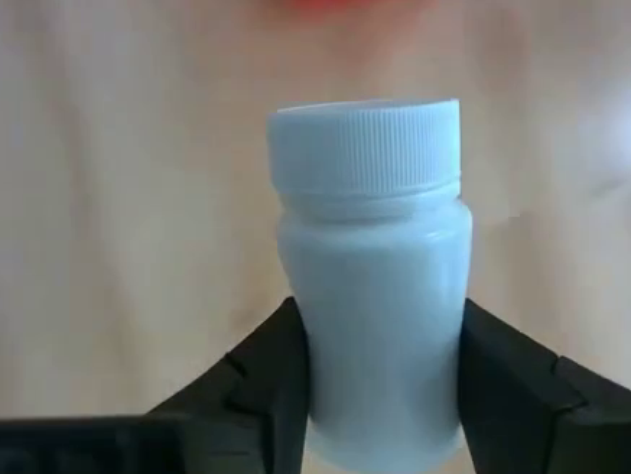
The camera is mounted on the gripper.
<question>What is the distance between the camera and point [331, 159]?
a) 7.0 centimetres
b) 29.0 centimetres
c) 14.2 centimetres
d) 3.4 centimetres</question>
<answer>a</answer>
<question>Determine whether point [139, 83] is positioned at a distance of less than 10 centimetres from the camera.
a) No
b) Yes</question>
<answer>a</answer>
<question>checking depth order, point [292, 408] or point [201, 113] nearer the camera?
a) point [201, 113]
b) point [292, 408]</question>
<answer>b</answer>
